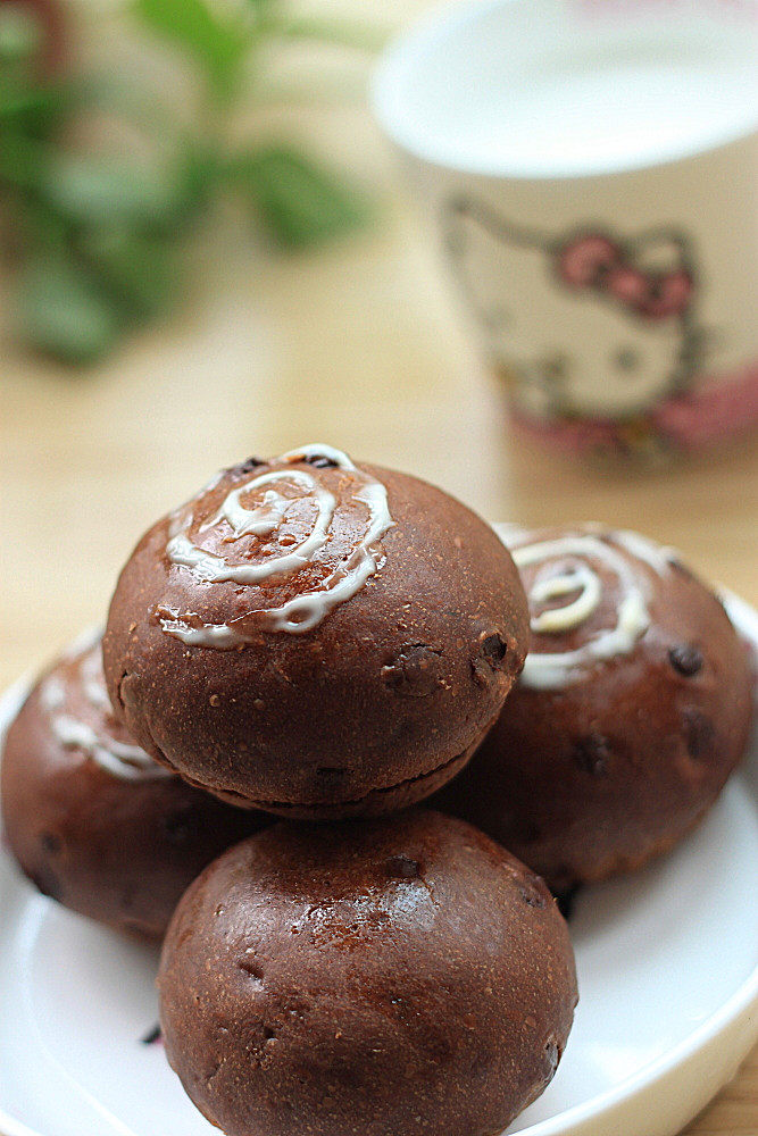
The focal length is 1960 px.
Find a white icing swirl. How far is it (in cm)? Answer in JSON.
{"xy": [283, 562], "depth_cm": 33.6}
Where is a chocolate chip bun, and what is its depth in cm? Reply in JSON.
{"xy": [315, 636], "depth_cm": 33.2}
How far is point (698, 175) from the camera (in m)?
0.45
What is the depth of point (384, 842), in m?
0.34
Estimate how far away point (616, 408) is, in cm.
49.7
